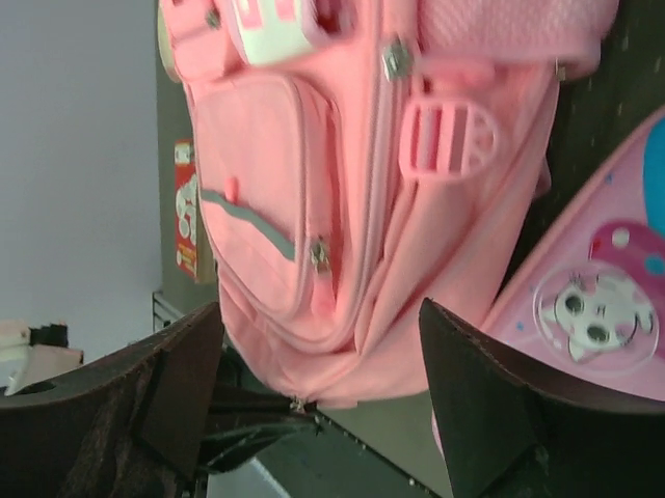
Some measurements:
depth of point (x=103, y=243): 76 centimetres
sensor-to-point (x=531, y=169) distance: 18 centimetres
point (x=613, y=218) distance from viewpoint: 16 centimetres
sensor-to-point (x=58, y=87) distance: 68 centimetres
depth reading for point (x=323, y=114): 20 centimetres
measured distance point (x=284, y=137) to point (x=531, y=169): 13 centimetres
lens-to-point (x=468, y=211) distance: 19 centimetres
